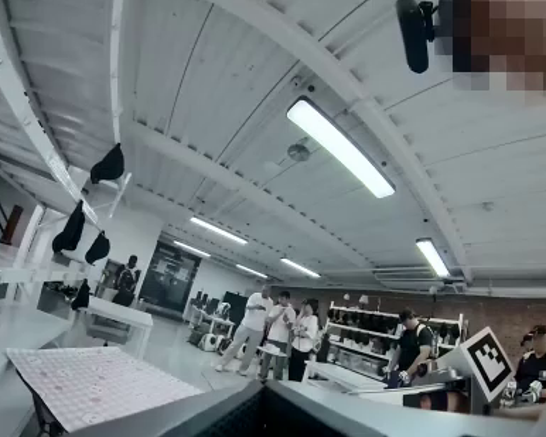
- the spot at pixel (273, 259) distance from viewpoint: 4.86 meters.
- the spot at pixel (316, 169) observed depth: 2.53 meters.
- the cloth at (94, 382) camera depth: 0.54 meters.
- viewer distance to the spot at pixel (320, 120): 1.52 meters.
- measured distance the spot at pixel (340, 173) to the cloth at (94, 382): 2.70 meters.
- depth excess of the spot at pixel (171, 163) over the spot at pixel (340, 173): 0.69 meters.
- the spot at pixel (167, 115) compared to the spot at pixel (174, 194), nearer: The spot at pixel (167, 115).
